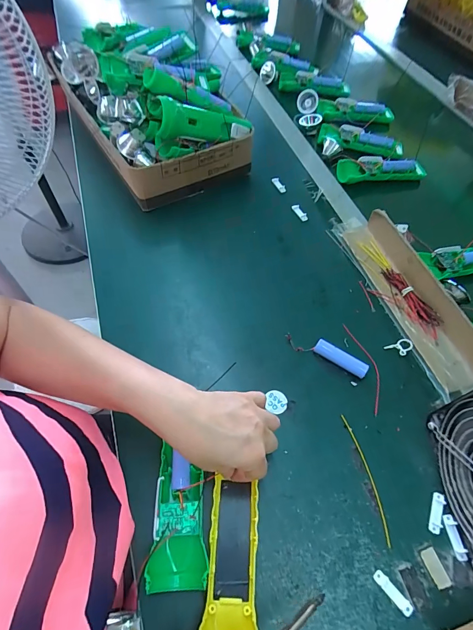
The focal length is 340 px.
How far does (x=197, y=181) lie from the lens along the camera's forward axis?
1.849ft

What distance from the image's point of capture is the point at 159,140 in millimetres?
515

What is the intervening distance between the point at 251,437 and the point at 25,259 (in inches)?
62.07

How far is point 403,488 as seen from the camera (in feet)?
1.145

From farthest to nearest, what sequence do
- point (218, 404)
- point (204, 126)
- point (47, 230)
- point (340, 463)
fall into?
point (47, 230)
point (204, 126)
point (340, 463)
point (218, 404)

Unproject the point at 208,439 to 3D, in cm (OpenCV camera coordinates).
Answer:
(-2.2, 10.0, 27.1)

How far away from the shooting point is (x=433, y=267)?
0.494m

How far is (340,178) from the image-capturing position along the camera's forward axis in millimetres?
639

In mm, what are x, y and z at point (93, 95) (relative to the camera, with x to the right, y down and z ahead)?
(-248, -382, 587)

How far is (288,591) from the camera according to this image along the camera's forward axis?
0.300 m

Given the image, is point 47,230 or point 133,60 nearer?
point 133,60

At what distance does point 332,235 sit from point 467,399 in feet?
1.041

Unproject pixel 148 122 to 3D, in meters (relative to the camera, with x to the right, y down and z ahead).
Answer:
(-0.138, -0.300, 0.526)

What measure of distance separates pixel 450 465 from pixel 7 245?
1.738m

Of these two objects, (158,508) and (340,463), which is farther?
(340,463)

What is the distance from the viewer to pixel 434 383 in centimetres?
41.4

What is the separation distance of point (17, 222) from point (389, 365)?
159.3 centimetres

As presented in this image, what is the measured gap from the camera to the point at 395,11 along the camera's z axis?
1.591 m

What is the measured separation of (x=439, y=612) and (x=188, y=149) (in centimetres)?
61.9

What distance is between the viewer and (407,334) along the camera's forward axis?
448 mm

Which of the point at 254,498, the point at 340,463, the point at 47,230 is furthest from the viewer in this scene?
the point at 47,230

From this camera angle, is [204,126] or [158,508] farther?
[204,126]

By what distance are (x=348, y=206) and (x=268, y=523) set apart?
1.673 feet
